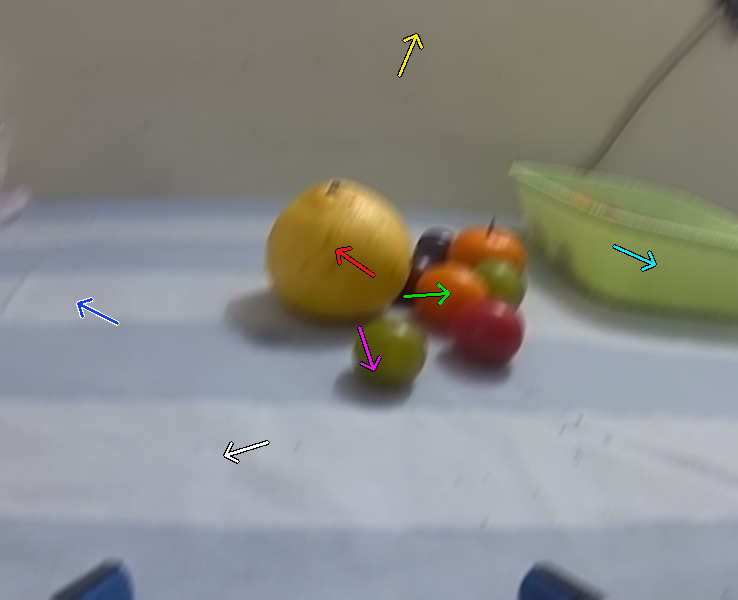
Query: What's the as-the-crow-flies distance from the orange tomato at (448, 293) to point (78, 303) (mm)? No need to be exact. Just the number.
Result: 174
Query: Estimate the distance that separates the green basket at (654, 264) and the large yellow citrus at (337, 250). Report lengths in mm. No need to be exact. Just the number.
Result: 184
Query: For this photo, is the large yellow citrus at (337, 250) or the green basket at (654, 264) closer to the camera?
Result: large yellow citrus
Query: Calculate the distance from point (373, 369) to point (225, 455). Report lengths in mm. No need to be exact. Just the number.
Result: 67
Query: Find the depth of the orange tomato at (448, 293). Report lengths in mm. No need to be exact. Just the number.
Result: 276
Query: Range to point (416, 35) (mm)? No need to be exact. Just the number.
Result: 456
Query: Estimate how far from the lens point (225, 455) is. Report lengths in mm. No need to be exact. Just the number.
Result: 190
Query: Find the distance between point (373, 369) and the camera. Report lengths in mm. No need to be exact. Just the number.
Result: 231
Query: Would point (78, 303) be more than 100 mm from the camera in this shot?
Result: yes
